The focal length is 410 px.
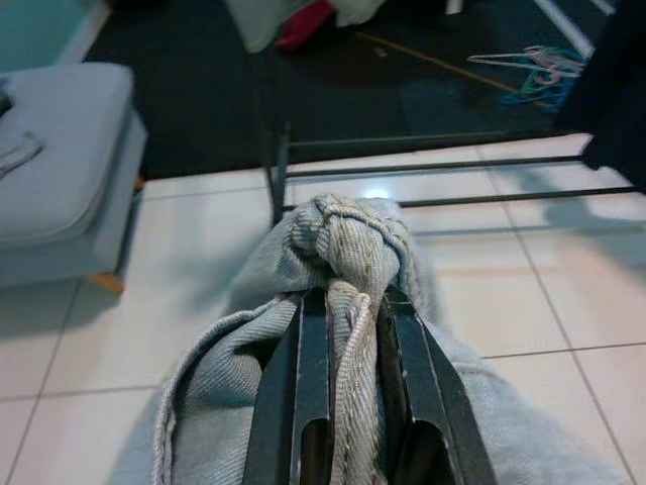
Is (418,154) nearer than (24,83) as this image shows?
No

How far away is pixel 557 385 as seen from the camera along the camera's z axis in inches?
31.00

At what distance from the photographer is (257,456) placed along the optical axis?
6.4cm

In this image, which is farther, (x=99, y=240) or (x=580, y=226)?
(x=580, y=226)

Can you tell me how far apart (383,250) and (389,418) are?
4.2 centimetres

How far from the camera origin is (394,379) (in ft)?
0.250

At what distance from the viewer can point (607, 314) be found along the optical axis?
34.02 inches

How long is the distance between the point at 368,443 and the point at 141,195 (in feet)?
3.993

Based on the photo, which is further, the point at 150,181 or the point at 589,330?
the point at 150,181

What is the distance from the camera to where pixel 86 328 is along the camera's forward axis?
91.5 cm

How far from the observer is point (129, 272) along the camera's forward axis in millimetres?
999

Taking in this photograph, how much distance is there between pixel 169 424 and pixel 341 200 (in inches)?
2.79

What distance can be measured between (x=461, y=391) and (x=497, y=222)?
1.036m

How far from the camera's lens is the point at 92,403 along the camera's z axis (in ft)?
2.696

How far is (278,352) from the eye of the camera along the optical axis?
0.258ft

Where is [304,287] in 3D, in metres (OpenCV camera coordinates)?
(-0.006, 0.011, 0.103)

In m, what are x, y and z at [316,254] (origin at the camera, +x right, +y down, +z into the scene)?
(-0.003, 0.003, 0.107)
